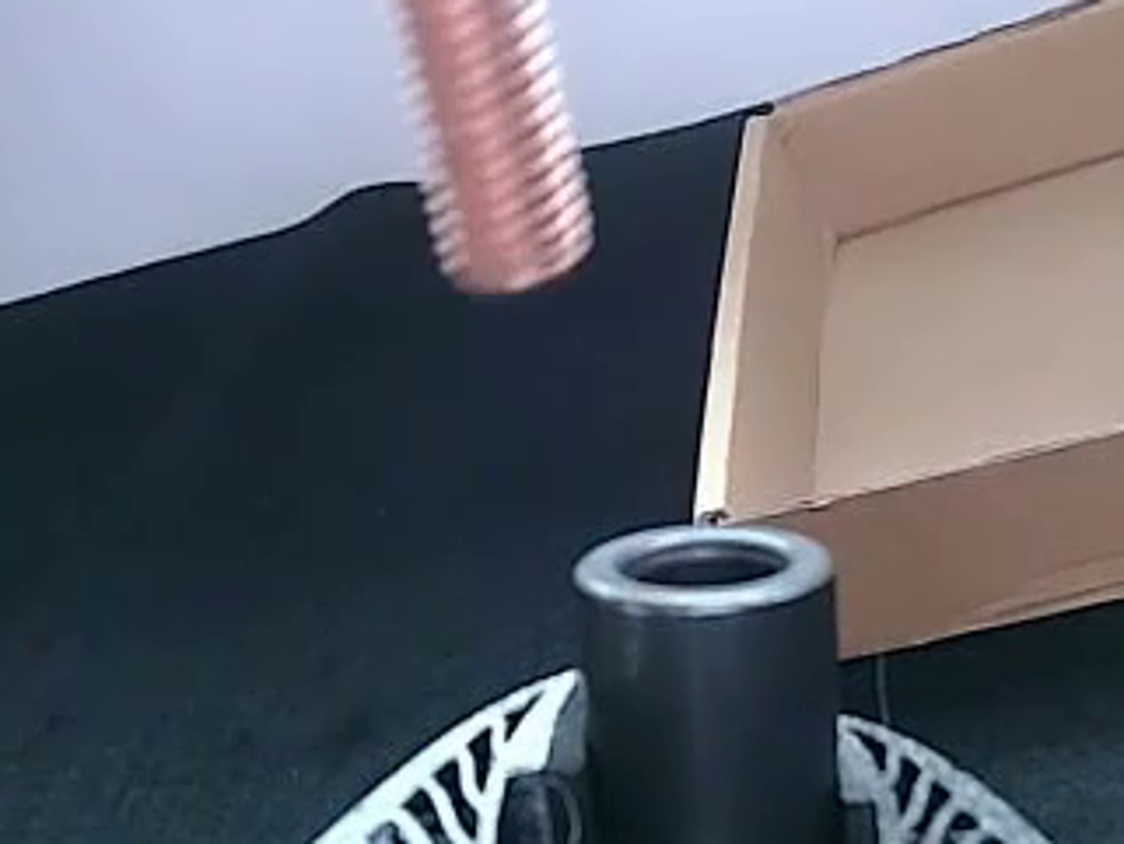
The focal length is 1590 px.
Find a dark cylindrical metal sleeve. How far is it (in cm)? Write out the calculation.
Location: (705, 765)
Edges: (589, 807), (841, 799)
Apparent size = √((841 − 589)² + (807 − 799)²) = 252 px
Physical size ≈ 2.0 cm
Depth = focal length × physical size / apparent size = 1590 × 2.0 / 252 = 12.6 cm
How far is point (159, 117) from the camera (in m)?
0.550
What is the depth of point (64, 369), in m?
0.561
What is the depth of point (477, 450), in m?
0.410
